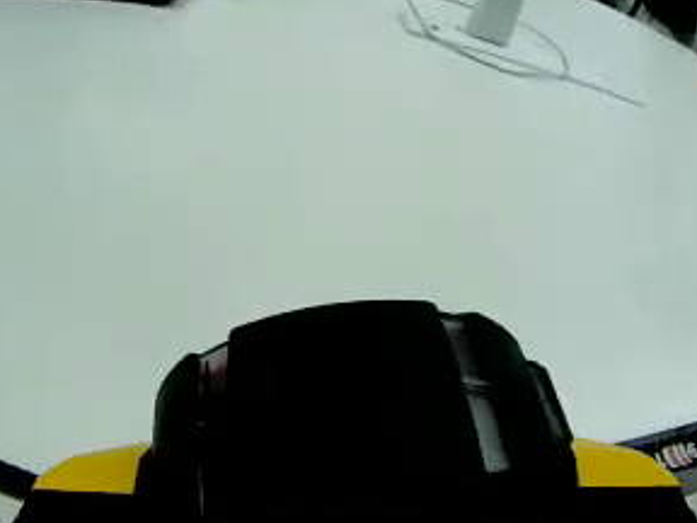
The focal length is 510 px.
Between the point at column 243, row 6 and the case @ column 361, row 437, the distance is 0.39 m.
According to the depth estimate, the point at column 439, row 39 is 0.42 m from the camera.
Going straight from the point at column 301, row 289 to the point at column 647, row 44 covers 0.95 m.
